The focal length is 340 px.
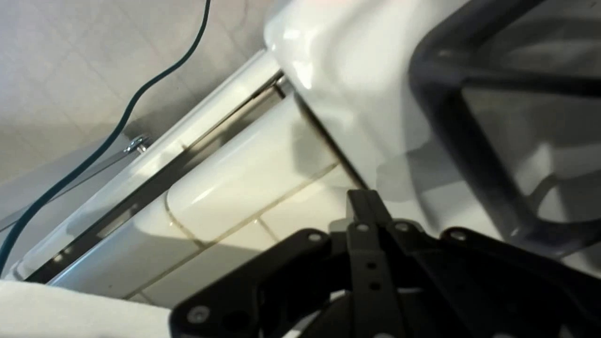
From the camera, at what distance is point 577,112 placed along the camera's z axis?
16.2 cm

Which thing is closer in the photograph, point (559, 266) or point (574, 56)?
point (559, 266)

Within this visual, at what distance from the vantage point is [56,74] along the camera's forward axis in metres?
1.30

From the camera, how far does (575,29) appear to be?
5.94 inches

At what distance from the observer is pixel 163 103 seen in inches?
49.72

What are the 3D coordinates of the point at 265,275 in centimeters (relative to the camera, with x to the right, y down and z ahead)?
(-1.1, 3.0, 10.0)

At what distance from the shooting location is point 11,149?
1.48m

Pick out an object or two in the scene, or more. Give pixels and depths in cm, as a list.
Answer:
- white-tiled counter (243, 178): 19.8 cm

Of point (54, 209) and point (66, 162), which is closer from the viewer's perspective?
point (54, 209)

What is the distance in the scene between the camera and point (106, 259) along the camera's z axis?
0.791 ft

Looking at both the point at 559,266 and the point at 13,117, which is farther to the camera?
the point at 13,117

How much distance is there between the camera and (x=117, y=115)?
1330mm

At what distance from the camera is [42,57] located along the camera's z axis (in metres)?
1.28

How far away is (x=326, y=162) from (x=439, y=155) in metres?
0.06

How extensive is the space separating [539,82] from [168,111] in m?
1.29

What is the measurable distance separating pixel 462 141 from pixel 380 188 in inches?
1.89

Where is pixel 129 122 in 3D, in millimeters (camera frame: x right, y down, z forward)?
(-662, -187, 1319)
